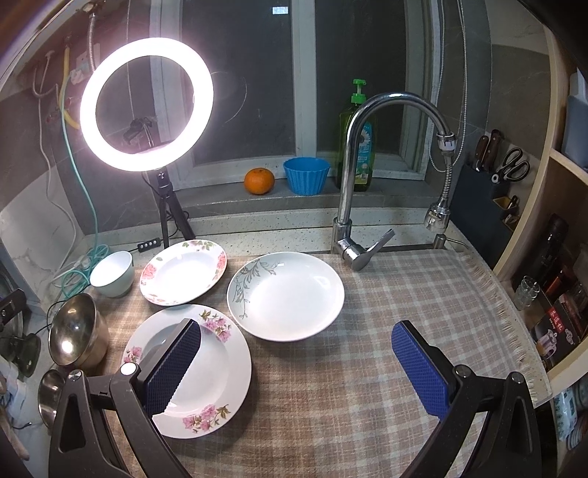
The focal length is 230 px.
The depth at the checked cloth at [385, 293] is 0.371 m.
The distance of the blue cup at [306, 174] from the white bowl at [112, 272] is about 0.481 m.
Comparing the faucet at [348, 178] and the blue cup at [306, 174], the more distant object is the blue cup.
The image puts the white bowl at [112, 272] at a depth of 0.367 m.
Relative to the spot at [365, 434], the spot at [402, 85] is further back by 0.270 m.
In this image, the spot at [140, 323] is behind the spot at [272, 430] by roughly 0.103 m.
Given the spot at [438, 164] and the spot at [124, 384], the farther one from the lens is the spot at [438, 164].
